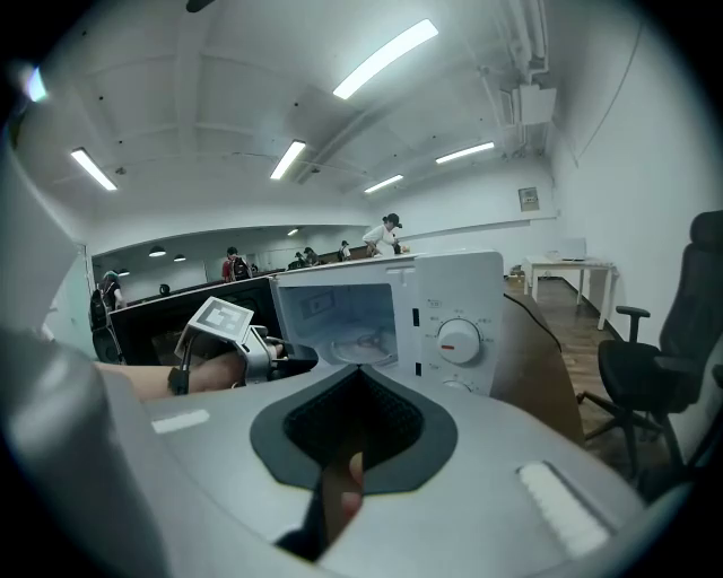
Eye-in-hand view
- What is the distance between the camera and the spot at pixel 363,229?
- 615.1cm or so.
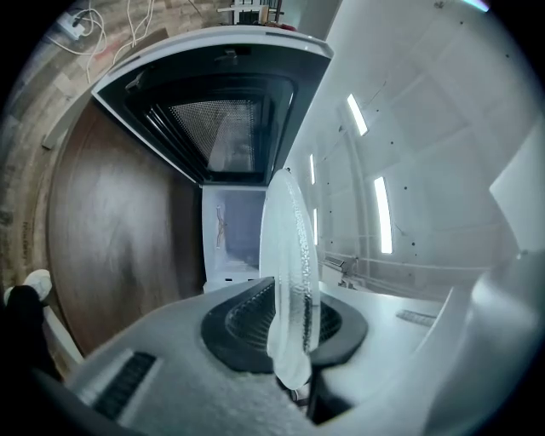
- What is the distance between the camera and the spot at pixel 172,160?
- 22.1cm or so.
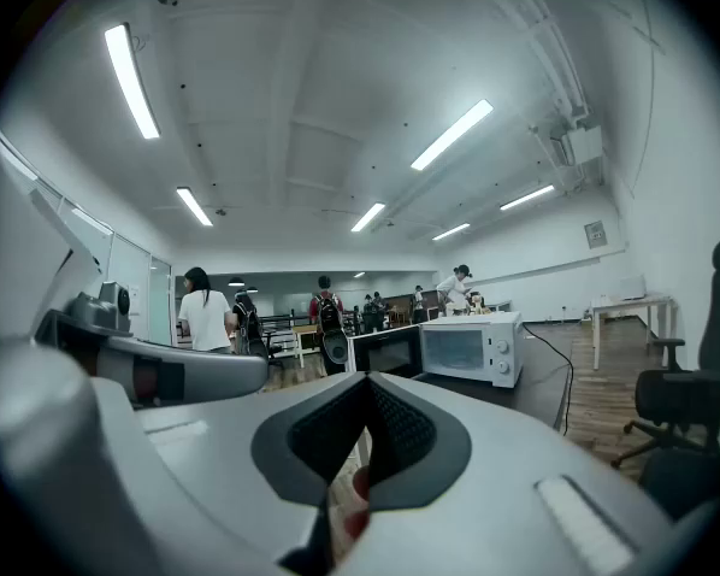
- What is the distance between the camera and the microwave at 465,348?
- 68.8cm or so.
